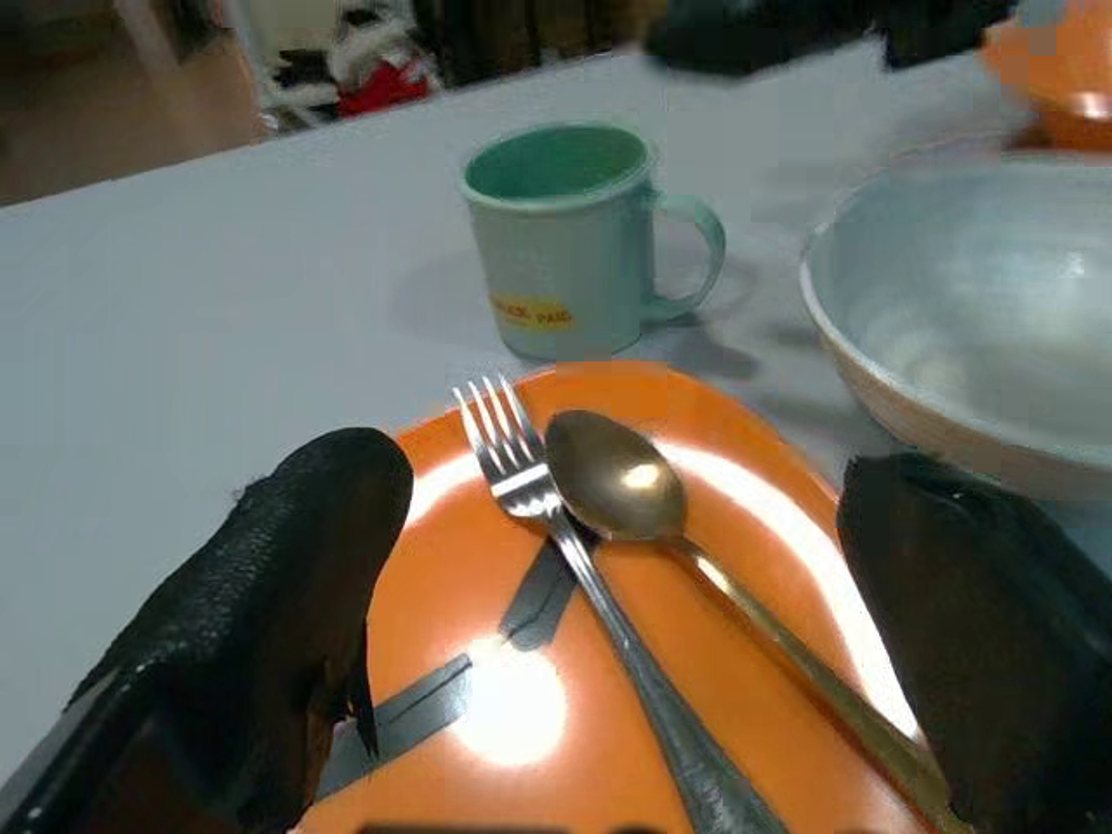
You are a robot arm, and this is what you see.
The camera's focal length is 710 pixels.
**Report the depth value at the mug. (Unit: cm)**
About 27.1 centimetres

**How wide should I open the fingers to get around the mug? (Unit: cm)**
About 9.2 centimetres

